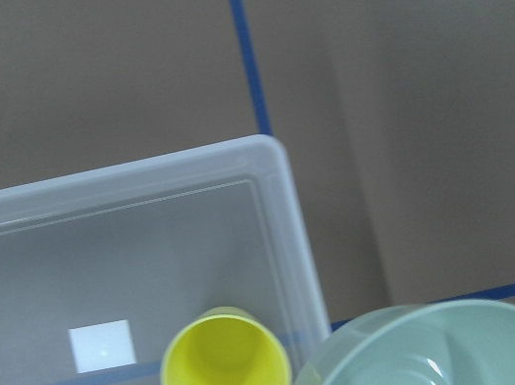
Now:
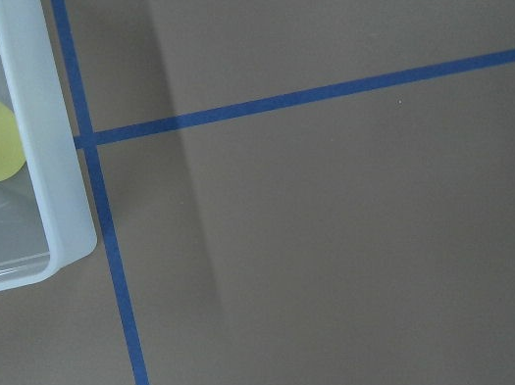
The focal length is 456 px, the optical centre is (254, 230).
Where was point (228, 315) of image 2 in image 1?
out of view
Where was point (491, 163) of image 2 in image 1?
out of view
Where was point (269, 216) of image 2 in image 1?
out of view
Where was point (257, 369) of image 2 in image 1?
out of view
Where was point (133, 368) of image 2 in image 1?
out of view
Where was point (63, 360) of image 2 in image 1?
out of view
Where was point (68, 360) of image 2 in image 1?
out of view
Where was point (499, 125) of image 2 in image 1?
out of view
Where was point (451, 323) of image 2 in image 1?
out of view
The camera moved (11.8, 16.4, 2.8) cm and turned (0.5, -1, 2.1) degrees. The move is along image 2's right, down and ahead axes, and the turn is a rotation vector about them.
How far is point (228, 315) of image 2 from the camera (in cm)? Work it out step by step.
Match in image 1: out of view, so can't triangulate
Depth: about 35.3 cm
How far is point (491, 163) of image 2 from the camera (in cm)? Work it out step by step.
Match in image 1: out of view, so can't triangulate
Depth: about 35.7 cm
